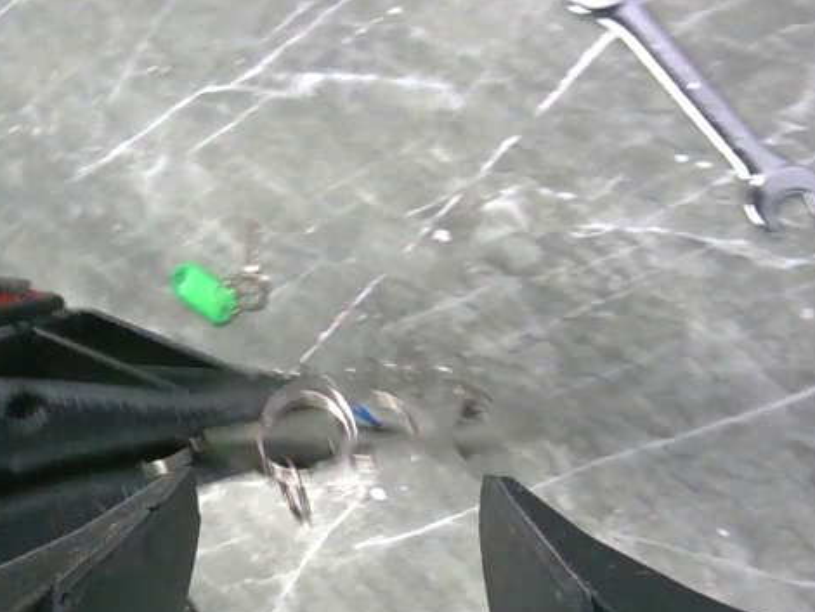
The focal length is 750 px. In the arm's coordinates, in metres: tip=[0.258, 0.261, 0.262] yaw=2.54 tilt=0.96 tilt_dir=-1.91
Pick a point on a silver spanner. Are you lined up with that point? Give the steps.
Silver spanner: pixel (775, 169)
Spot straight below the gripper: (532, 449)
Error right in the picture ≈ 0.113 m
Error up in the picture ≈ 0.130 m
Picture right, in the arm's axes = (cos(yaw), sin(yaw)) = (cos(2.54), sin(2.54)) = (-0.824, 0.566)
Picture up, in the arm's axes = (-sin(yaw), cos(yaw)) = (-0.566, -0.824)
Move = error right × picture right + error up × picture up = 0.113 × (-0.824, 0.566) + 0.130 × (-0.566, -0.824) = (-0.167, -0.043) m
Goal = tip + move = (0.258, 0.261) + (-0.167, -0.043) = (0.091, 0.218) m
Length of the move = √((-0.167)² + (-0.043)²) = 0.172 m
Lined up (within 0.02 m)? 0.172 ≥ 0.02, so no
